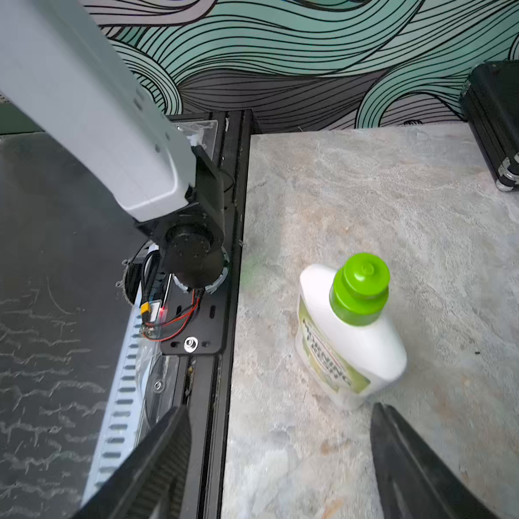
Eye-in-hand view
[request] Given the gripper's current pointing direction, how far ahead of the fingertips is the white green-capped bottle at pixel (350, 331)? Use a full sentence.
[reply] The approach-axis offset between the TCP and the white green-capped bottle at pixel (350, 331) is 2.7 inches.
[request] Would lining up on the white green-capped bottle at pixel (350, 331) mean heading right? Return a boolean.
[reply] True
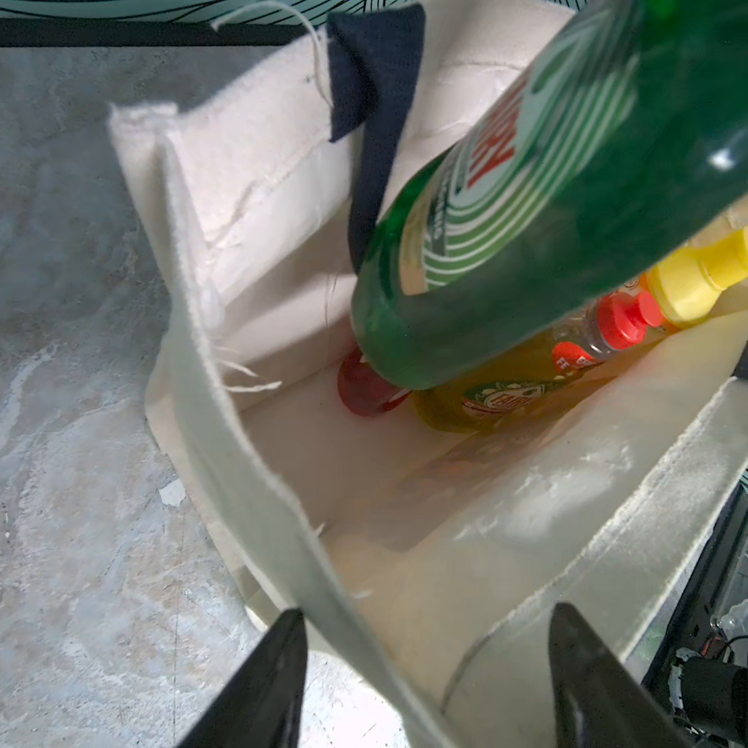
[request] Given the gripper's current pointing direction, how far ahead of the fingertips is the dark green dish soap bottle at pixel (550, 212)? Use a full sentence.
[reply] The approach-axis offset between the TCP and the dark green dish soap bottle at pixel (550, 212) is 1.7 inches.
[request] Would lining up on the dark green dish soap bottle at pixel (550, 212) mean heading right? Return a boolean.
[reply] True
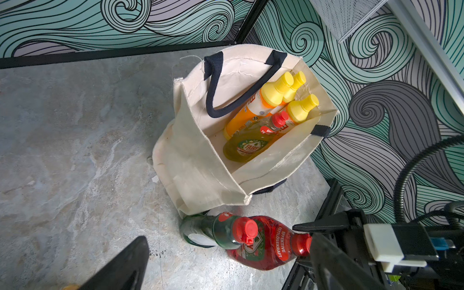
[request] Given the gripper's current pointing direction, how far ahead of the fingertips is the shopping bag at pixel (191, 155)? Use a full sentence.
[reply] The approach-axis offset between the TCP and the shopping bag at pixel (191, 155) is 4.9 inches.
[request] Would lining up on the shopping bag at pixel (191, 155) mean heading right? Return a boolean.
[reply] False
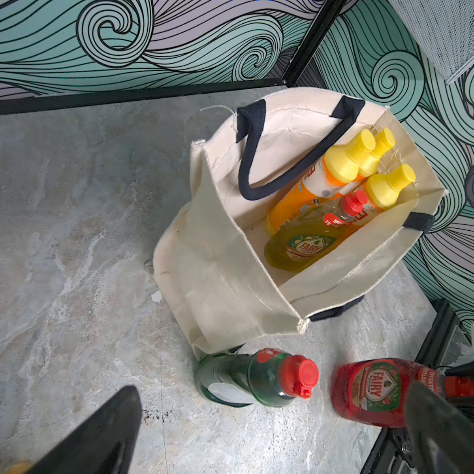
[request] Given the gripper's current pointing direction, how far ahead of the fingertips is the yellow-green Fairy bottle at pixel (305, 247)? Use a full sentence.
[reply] The approach-axis offset between the TCP and the yellow-green Fairy bottle at pixel (305, 247) is 12.8 inches.
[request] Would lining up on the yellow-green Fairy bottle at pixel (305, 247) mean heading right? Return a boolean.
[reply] True
